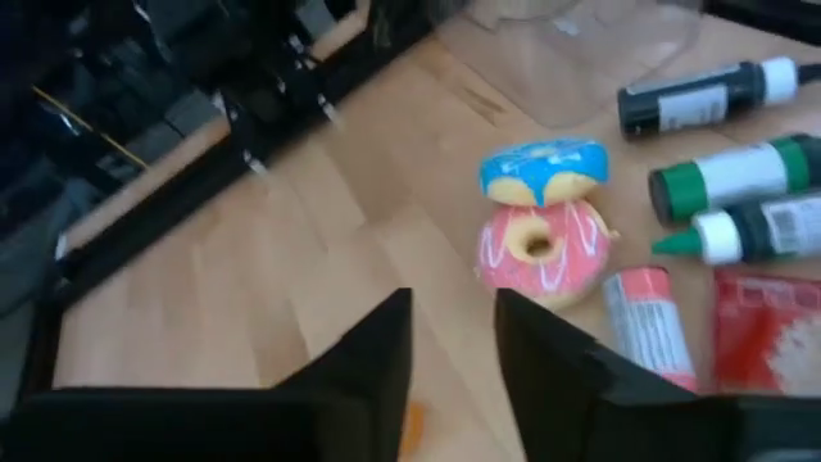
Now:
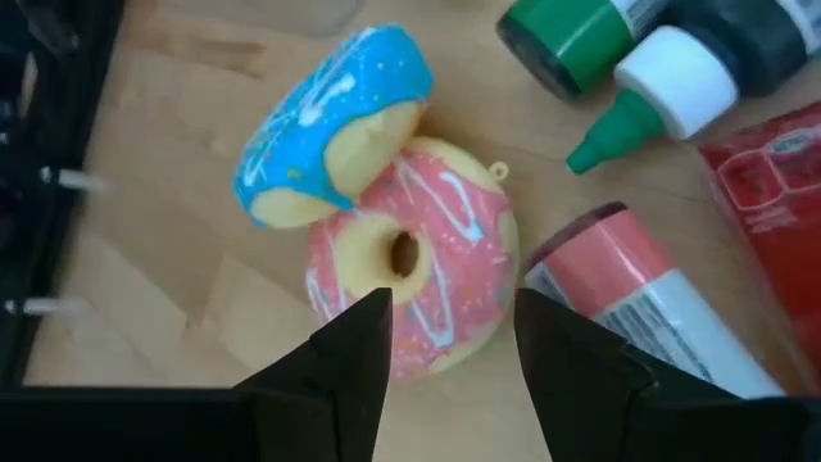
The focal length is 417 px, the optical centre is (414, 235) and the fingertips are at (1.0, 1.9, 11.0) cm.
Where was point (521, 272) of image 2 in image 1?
[602, 278]
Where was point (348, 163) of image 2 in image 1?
[557, 187]
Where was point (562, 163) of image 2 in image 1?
[648, 245]
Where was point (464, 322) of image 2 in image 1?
[563, 286]
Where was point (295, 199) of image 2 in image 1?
[522, 189]
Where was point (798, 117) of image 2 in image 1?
[761, 279]
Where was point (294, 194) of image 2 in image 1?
[524, 186]
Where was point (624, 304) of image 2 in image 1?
[648, 303]
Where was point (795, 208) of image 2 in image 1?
[740, 311]
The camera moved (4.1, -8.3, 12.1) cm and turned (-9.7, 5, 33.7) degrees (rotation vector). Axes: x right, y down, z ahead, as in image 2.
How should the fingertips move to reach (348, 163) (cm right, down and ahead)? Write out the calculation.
Same point in image 1: (557, 187)
Lens distortion: small
Without the rotation = (557, 187) rotated by (9.7, -5, -33.7) degrees = (453, 55)
Parallax in y = 55 - 163 = -108 px
Pixels from centre = 55 - 235 = -180 px
Depth = (focal length · move down - pixels from centre · move ahead) / parallax = (417 · (-8.3) - (-180) · 12.1) / (-108) = (-3461.1 - (-2178)) / (-108) = -1283.1 / (-108) = 11.9 cm
Right of the camera = (x - centre x) · depth / focal length = (348 - 414) · 11.9 / 417 = -1.9 cm
Down from the camera = (y - centre y) · depth / focal length = (163 - 235) · 11.9 / 417 = -2.1 cm
From the fingertips = (right, down, depth) - fingertips = (-1.9, -2.1, 11.9) - (1.0, 1.9, 11.0) = (-2.9, -4.0, 0.9) cm
Between the fingers? no
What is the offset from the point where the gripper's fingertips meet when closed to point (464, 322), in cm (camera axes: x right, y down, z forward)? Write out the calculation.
Same point in image 1: (563, 286)
Lens distortion: small
Without the rotation = (563, 286) rotated by (9.7, -5, -33.7) degrees = (509, 139)
Parallax in y = 139 - 322 = -183 px
Pixels from centre = 139 - 235 = -96 px
Depth = (focal length · move down - pixels from centre · move ahead) / parallax = (417 · (-8.3) - (-96) · 12.1) / (-183) = (-3461.1 - (-1161.6)) / (-183) = -2299.5 / (-183) = 12.6 cm
Right of the camera = (x - centre x) · depth / focal length = (464 - 414) · 12.6 / 417 = 1.5 cm
Down from the camera = (y - centre y) · depth / focal length = (322 - 235) · 12.6 / 417 = 2.6 cm
From the fingertips = (right, down, depth) - fingertips = (1.5, 2.6, 12.6) - (1.0, 1.9, 11.0) = (0.5, 0.7, 1.6) cm
Between the fingers? maybe
